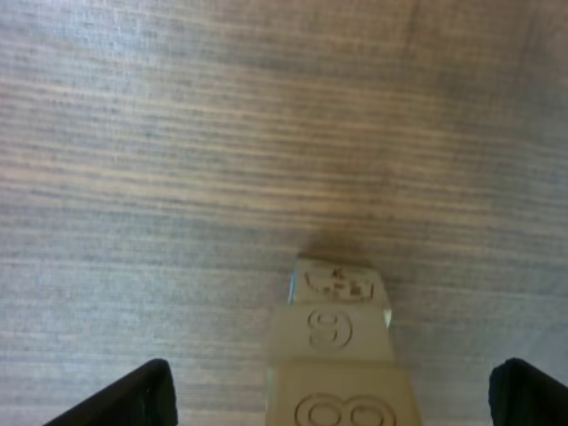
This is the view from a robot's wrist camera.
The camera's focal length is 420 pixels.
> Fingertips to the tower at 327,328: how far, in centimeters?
1.6 centimetres.
